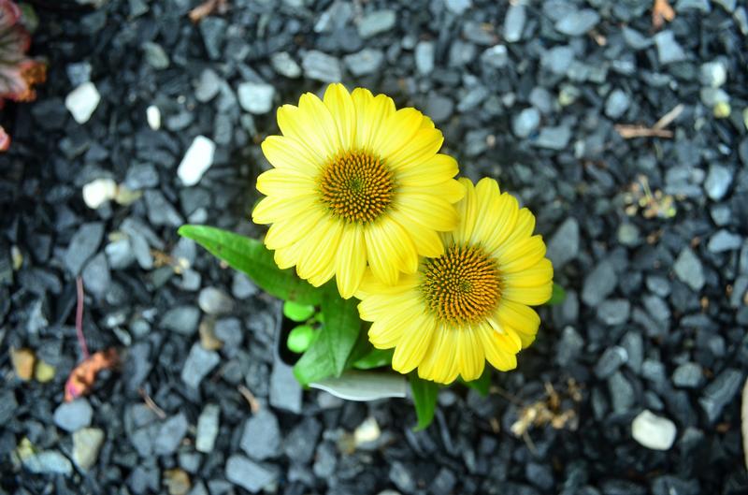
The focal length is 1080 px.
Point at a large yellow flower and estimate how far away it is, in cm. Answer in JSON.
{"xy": [355, 189], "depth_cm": 44.1}
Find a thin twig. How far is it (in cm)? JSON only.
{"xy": [80, 318], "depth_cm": 59.0}
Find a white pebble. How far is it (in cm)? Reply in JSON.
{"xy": [196, 160], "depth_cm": 60.6}
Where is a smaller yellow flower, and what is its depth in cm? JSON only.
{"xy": [465, 293], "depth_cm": 45.0}
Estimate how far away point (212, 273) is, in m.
0.596
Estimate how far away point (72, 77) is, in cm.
61.6
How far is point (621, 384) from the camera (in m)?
0.592
